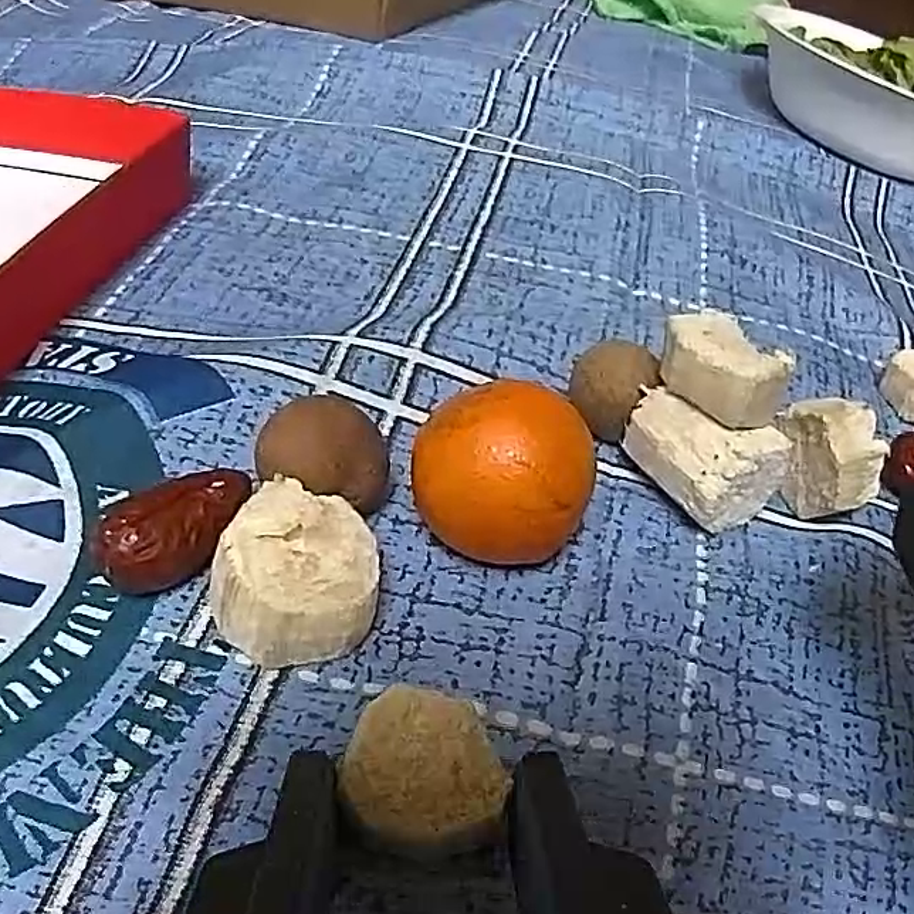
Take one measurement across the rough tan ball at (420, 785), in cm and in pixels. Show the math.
Actual size ≈ 2.3 cm
Edge pixels: (406, 855), (441, 692)
Apparent size = √((441 - 406)² + (855 - 692)²) = 167 px
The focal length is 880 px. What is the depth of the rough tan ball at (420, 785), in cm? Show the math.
Depth = focal length · actual size / apparent size = 880 · 2.3 / 167 = 12.1 cm
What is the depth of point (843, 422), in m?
0.17
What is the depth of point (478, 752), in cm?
11.7
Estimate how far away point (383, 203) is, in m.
0.26
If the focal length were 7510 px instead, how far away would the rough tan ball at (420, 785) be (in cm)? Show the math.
Depth = focal length · actual size / apparent size = 7510 · 2.3 / 167 = 103.4 cm
